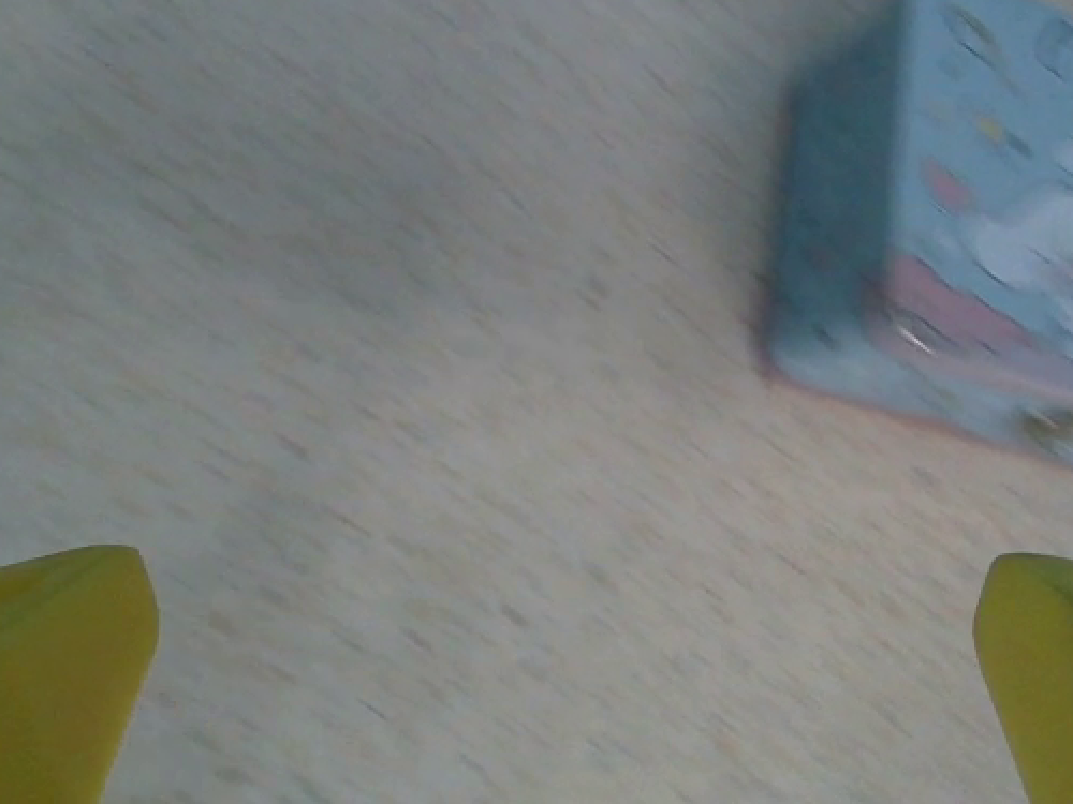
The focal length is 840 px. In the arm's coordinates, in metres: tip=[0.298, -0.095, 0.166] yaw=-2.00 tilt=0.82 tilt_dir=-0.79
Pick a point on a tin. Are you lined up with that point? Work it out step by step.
Tin: pixel (1024, 279)
Going straight down, the gripper lands at: (365, 554)
Gap right in the picture ≈ 0.168 m
Gap up in the picture ≈ 0.076 m
Picture right, in the arm's axes = (cos(yaw), sin(yaw)) = (cos(-2.00), sin(-2.00)) = (-0.416, -0.909)
Picture up, in the arm's axes = (-sin(yaw), cos(yaw)) = (0.909, -0.416)
Move = gap right * picture right + gap up * picture up = 0.168 * (-0.416, -0.909) + 0.076 * (0.909, -0.416) = (-0.001, -0.184) m
Goal = tip + move = (0.298, -0.095) + (-0.001, -0.184) = (0.297, -0.279) m
Distance to move = sqrt((-0.001)^2 + (-0.184)^2) = 0.184 m
Lined up (within 0.02 m)? 0.184 >= 0.02, so no
